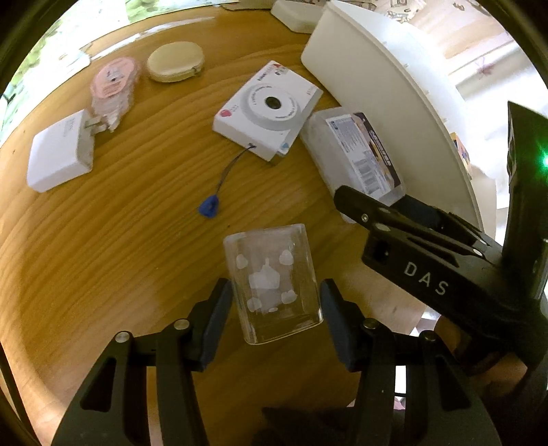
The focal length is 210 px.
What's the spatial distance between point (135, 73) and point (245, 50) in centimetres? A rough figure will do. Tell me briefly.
Point (135, 73) and point (245, 50) are 11 centimetres apart.

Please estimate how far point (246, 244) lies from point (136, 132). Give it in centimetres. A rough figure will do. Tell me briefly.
The vector from point (246, 244) to point (136, 132) has a length of 12 centimetres.

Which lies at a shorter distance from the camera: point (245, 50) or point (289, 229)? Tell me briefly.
In the comparison between point (245, 50) and point (289, 229), the closer to the camera is point (289, 229).

